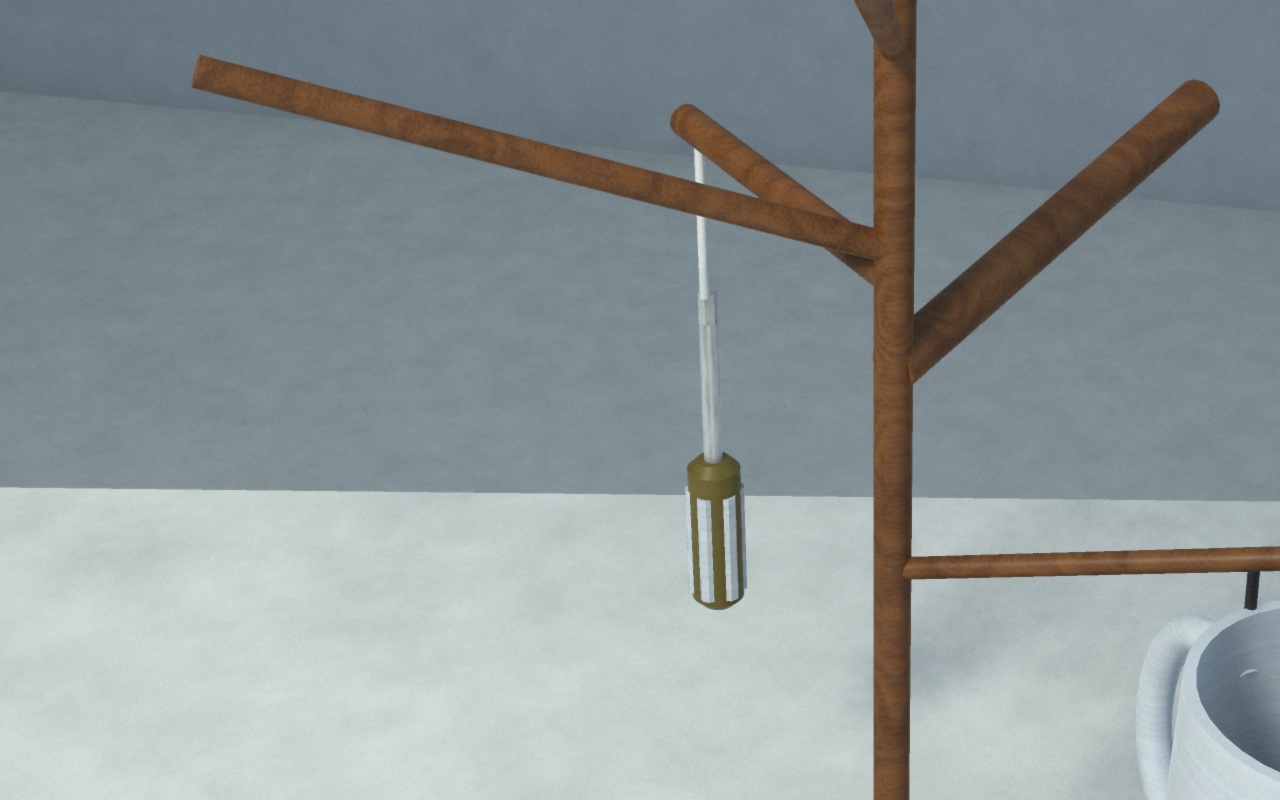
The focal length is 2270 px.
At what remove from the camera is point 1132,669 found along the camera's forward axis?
83.9 centimetres

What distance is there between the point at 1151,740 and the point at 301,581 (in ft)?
1.35

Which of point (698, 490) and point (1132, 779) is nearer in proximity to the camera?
point (698, 490)

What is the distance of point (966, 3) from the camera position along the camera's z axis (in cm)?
323.0

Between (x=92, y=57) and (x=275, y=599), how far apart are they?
3.08m

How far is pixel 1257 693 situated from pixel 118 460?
2.28m

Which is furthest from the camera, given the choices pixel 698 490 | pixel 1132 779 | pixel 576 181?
pixel 1132 779

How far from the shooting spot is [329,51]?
364.7 cm

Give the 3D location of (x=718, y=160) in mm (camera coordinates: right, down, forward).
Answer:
(22, -66, 625)

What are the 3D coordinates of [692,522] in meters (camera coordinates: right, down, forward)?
(0.016, 0.038, 0.699)

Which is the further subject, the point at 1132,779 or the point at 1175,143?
the point at 1132,779

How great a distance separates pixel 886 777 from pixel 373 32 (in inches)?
121.54

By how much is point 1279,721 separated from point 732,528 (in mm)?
182

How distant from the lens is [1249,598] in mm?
560

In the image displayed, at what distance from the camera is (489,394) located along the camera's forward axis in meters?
2.82

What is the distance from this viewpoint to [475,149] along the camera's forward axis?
1.732ft

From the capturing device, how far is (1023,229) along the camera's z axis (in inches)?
23.81

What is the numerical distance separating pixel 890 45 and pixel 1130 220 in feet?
9.16

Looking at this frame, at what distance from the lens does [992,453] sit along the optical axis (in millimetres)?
2630

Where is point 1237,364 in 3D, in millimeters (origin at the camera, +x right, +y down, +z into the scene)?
(737, -44, 2799)

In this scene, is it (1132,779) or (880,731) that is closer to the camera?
(880,731)

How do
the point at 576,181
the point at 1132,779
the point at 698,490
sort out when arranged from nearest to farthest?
the point at 576,181, the point at 698,490, the point at 1132,779

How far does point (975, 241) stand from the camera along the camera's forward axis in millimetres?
3164
